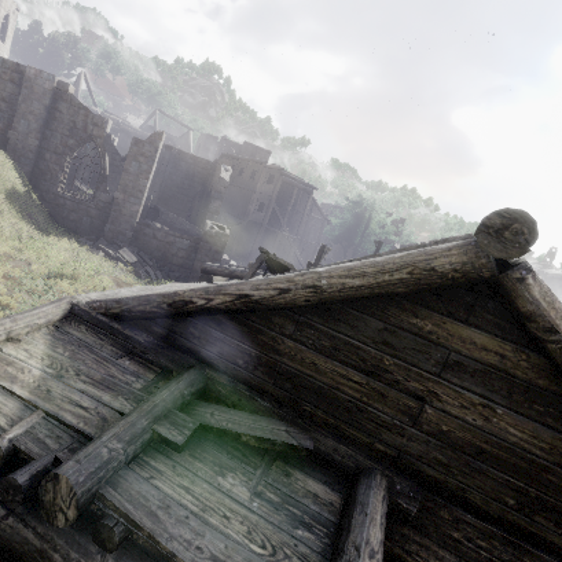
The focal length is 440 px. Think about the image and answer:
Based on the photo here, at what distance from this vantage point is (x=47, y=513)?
3275mm

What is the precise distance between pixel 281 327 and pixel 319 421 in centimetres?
113

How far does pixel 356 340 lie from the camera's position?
482 cm

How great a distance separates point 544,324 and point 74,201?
828 inches

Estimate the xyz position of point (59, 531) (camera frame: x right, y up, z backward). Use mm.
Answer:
(-1748, -1972, -3267)

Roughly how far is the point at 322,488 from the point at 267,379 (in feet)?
4.21

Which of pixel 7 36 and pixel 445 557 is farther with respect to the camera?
pixel 7 36

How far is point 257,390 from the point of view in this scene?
5.25m

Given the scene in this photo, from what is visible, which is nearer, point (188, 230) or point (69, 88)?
point (69, 88)

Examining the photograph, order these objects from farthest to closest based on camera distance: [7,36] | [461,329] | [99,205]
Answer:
1. [7,36]
2. [99,205]
3. [461,329]

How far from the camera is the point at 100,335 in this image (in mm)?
5562

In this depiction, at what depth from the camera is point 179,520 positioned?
136 inches

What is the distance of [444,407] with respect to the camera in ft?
15.2

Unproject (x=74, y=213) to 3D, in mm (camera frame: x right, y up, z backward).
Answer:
(-10274, 3365, -20674)

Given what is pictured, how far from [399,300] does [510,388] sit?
4.14 ft

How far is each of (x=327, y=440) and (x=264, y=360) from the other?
1099 millimetres

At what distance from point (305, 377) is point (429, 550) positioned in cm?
205

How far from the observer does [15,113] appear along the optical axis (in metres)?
18.8

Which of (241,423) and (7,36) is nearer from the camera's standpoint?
(241,423)

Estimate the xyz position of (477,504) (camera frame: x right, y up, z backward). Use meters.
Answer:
(1.91, -2.22, -4.67)

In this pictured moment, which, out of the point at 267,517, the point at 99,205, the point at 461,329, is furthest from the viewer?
the point at 99,205

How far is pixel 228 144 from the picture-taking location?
6317 centimetres

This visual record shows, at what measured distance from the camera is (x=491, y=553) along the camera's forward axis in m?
4.57
